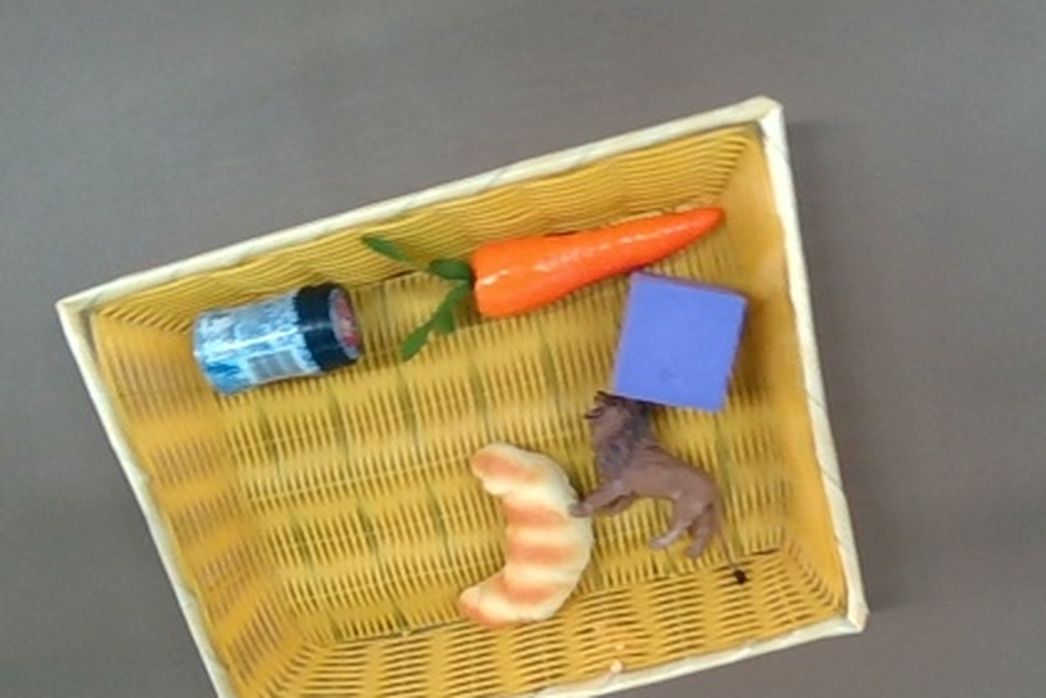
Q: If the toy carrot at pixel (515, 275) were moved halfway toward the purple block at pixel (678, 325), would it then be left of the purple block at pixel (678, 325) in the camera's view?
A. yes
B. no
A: A
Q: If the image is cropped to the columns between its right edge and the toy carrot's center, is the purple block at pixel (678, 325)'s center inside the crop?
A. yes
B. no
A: A
